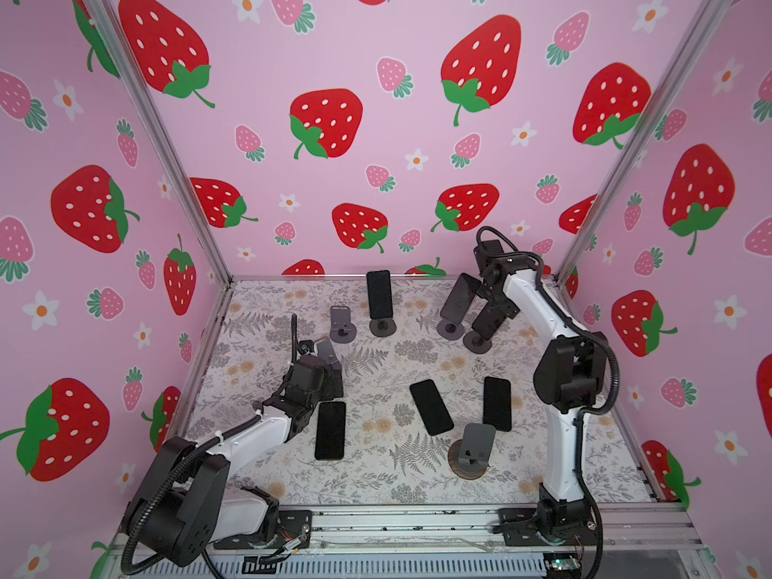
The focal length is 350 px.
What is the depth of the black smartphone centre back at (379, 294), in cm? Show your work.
Physical size ≈ 14.5 cm
Edge pixels: (378, 270), (380, 319)
Apparent size = sqrt((380 - 378)^2 + (319 - 270)^2) = 49 px
Depth = focal length * physical size / apparent size = 350 * 14.5 / 49 = 103.6 cm
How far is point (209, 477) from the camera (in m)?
0.429
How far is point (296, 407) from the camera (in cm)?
67.7
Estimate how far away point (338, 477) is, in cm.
82.5
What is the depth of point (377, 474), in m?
0.830
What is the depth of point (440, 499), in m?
0.795
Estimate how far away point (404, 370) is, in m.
1.003
